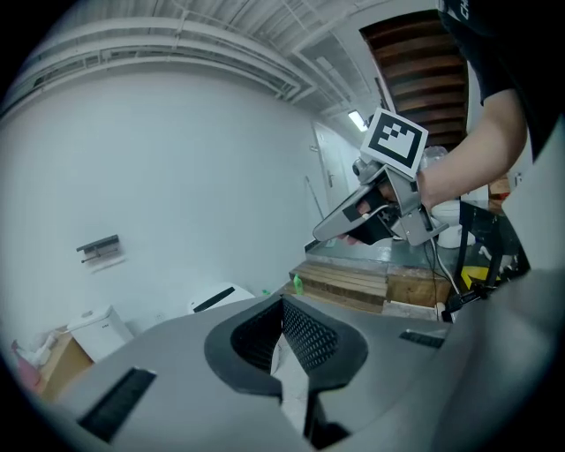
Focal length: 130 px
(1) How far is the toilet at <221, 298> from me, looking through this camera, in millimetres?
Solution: It's about 787 mm away.
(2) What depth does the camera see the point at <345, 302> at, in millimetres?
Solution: Close to 1021 mm.
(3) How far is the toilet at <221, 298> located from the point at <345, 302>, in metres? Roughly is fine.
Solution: It comes to 1.01 m.
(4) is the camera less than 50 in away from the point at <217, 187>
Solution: yes
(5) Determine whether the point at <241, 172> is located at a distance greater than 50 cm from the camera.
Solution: yes
